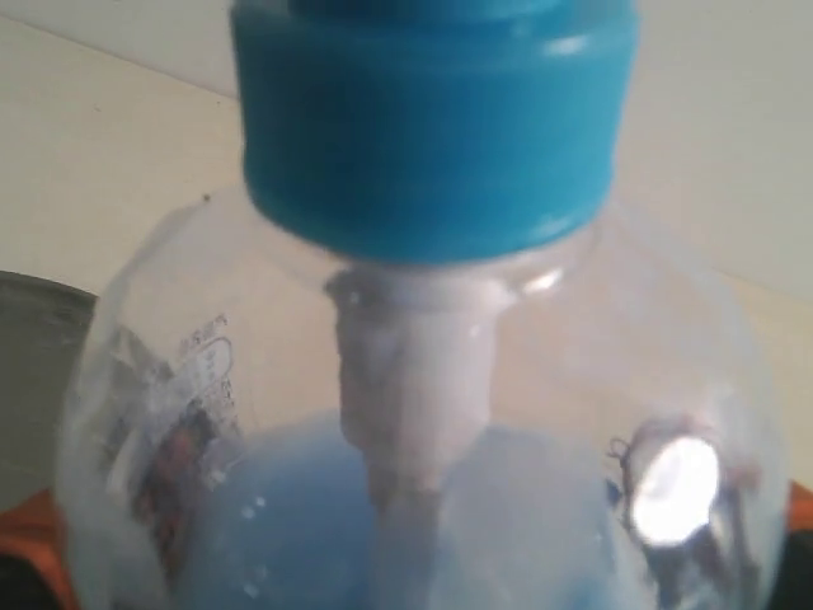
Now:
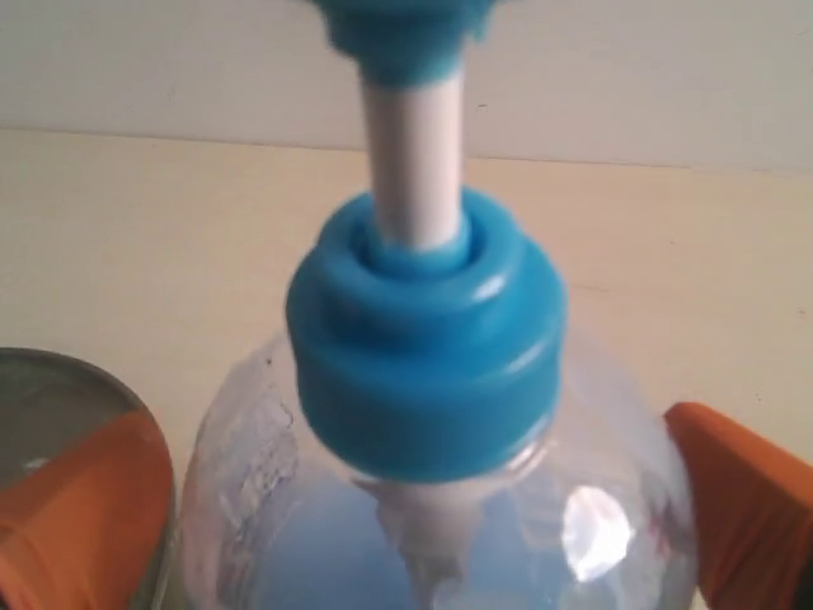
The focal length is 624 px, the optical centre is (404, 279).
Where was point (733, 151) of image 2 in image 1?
[795, 284]
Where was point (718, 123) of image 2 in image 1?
[793, 254]
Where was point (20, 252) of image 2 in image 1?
[49, 176]
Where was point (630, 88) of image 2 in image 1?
[728, 197]
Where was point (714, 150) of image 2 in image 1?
[779, 278]
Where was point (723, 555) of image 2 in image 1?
on the gripper
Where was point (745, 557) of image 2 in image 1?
on the gripper
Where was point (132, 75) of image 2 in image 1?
[219, 25]
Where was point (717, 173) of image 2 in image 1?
[772, 300]
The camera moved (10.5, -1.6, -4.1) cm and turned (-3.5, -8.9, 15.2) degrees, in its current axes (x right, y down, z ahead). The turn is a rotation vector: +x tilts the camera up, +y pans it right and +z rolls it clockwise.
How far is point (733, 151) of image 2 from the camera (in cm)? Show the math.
Match in image 1: (795, 284)
Lens distortion: small
Without the rotation = (795, 284) rotated by (3.5, 8.9, -15.2) degrees = (928, 115)
Parallax in x = 928 - 733 = 195 px
Pixels from centre = 928 - 404 = 524 px
Depth = (focal length * move right - pixels from centre * move ahead) / parallax = (624 * 10.5 - 524 * (-4.1)) / 195 = (6552 - (-2148.4)) / 195 = 8700.4 / 195 = 44.6 cm
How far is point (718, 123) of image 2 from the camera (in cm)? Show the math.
Match in image 1: (793, 254)
Lens distortion: small
Without the rotation = (793, 254) rotated by (3.5, 8.9, -15.2) degrees = (918, 82)
Parallax in x = 918 - 718 = 200 px
Pixels from centre = 918 - 404 = 514 px
Depth = (focal length * move right - pixels from centre * move ahead) / parallax = (624 * 10.5 - 514 * (-4.1)) / 200 = (6552 - (-2107.4)) / 200 = 8659.4 / 200 = 43.3 cm
